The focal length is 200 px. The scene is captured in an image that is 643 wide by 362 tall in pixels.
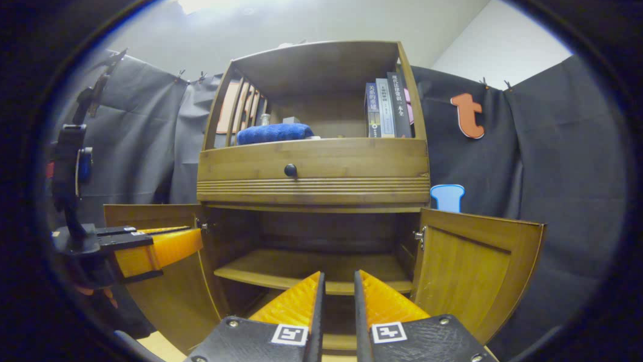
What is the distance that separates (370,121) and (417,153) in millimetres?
229

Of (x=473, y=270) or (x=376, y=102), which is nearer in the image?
(x=473, y=270)

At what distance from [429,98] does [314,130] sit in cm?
62.2

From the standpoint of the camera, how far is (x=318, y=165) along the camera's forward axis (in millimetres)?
384

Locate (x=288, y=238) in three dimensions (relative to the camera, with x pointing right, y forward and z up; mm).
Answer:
(-134, 733, -255)

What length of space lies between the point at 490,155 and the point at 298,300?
103.2cm

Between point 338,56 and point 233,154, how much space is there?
0.540 metres

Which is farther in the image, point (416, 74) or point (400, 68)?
point (416, 74)

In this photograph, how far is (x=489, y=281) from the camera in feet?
0.410

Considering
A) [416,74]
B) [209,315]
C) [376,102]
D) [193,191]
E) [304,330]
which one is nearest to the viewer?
[304,330]

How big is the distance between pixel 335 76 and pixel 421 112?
0.481 meters

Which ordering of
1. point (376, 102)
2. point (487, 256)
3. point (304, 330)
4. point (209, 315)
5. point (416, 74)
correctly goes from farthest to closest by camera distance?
point (416, 74), point (376, 102), point (209, 315), point (487, 256), point (304, 330)

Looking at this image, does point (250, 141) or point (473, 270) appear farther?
point (250, 141)

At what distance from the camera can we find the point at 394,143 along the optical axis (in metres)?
0.369

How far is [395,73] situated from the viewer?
52.8 cm

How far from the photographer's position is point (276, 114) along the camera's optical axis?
874 millimetres

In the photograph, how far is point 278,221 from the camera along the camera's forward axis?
2.465ft

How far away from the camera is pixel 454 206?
66.4 centimetres

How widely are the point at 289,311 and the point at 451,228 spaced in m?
0.253

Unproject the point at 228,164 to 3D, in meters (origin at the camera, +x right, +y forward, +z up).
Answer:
(-0.216, 0.419, 0.046)

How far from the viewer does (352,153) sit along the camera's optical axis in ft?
1.240

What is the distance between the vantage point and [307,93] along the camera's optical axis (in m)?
0.844

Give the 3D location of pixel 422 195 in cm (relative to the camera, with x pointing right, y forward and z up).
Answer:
(19.2, 33.5, -3.0)
